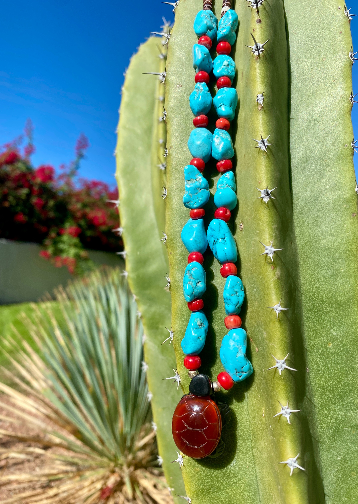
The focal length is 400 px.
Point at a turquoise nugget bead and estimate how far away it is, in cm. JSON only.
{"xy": [235, 355], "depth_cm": 22.1}
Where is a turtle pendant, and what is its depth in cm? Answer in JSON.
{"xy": [200, 421], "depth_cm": 21.7}
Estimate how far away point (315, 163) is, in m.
0.247
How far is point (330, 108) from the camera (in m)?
0.247
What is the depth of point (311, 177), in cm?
24.7
